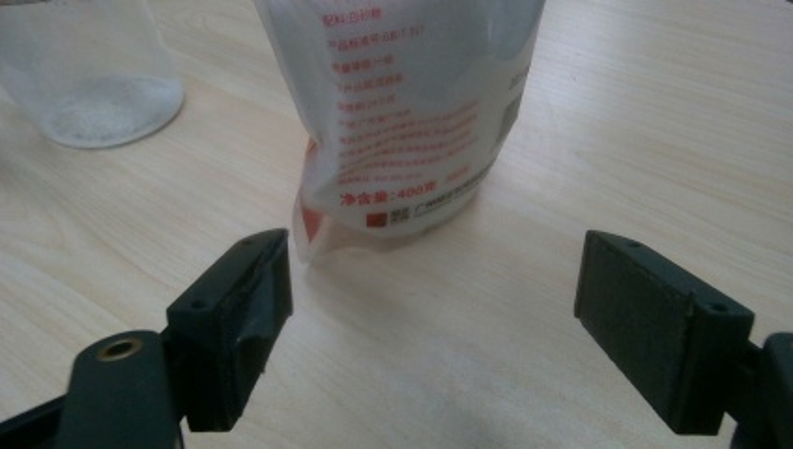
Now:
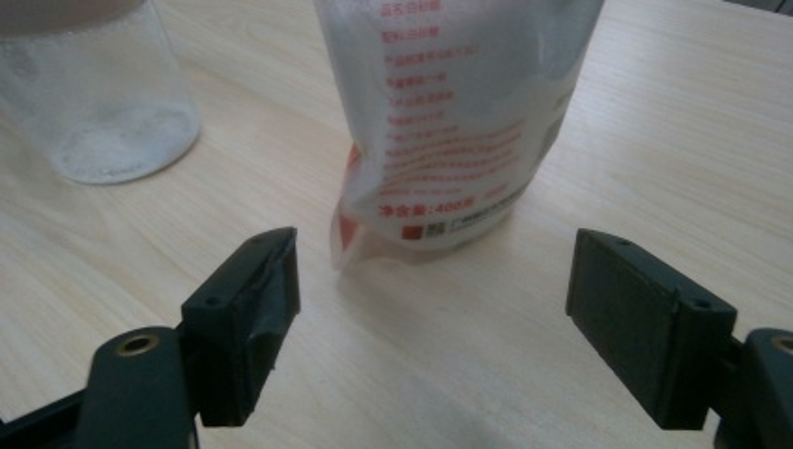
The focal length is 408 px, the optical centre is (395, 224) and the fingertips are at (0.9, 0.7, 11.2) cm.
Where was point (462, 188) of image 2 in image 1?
[423, 172]
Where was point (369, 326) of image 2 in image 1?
[338, 316]
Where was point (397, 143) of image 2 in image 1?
[350, 129]
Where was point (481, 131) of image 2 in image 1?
[436, 114]
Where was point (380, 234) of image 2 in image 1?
[345, 224]
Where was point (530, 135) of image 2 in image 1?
[487, 116]
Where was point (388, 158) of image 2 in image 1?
[342, 145]
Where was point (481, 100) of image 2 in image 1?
[432, 82]
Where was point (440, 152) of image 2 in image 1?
[396, 137]
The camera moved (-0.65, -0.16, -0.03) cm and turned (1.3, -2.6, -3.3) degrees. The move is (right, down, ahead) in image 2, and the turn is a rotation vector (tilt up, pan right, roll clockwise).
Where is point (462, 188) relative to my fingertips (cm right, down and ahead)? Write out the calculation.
In image 1: (423, 172)
Lens distortion: small
With the camera's turn undone = (423, 172) rotated by (-1.3, 2.6, 3.3) degrees = (444, 183)
Disparity in x = 444 - 462 = -18 px
Pixels from centre = 444 - 395 = 49 px
Depth = (focal length * move right - pixels from centre * move ahead) / disparity = (408 * (-0.65) - 49 * (-0.03)) / (-18) = (-265.2 - (-1.47)) / (-18) = -263.73 / (-18) = 14.7 cm
Right of the camera = (x - centre x) * depth / focal length = (462 - 395) * 14.7 / 408 = 2.4 cm
Down from the camera = (y - centre y) * depth / focal length = (188 - 224) * 14.7 / 408 = -1.3 cm
Offset = (right, down, depth) - fingertips = (2.4, -1.3, 14.7) - (0.9, 0.7, 11.2) = (1.5, -2.0, 3.5) cm
Between the fingers? no
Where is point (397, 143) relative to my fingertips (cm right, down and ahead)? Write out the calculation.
In image 1: (350, 129)
Lens distortion: small
With the camera's turn undone = (350, 129) rotated by (-1.3, 2.6, 3.3) degrees = (374, 137)
Disparity in x = 374 - 397 = -23 px
Pixels from centre = 374 - 395 = -21 px
Depth = (focal length * move right - pixels from centre * move ahead) / disparity = (408 * (-0.65) - (-21) * (-0.03)) / (-23) = (-265.2 - 0.63) / (-23) = -265.83 / (-23) = 11.6 cm
Right of the camera = (x - centre x) * depth / focal length = (397 - 395) * 11.6 / 408 = 0.1 cm
Down from the camera = (y - centre y) * depth / focal length = (143 - 224) * 11.6 / 408 = -2.3 cm
Offset = (right, down, depth) - fingertips = (0.1, -2.3, 11.6) - (0.9, 0.7, 11.2) = (-0.8, -3.0, 0.4) cm
Between the fingers? no
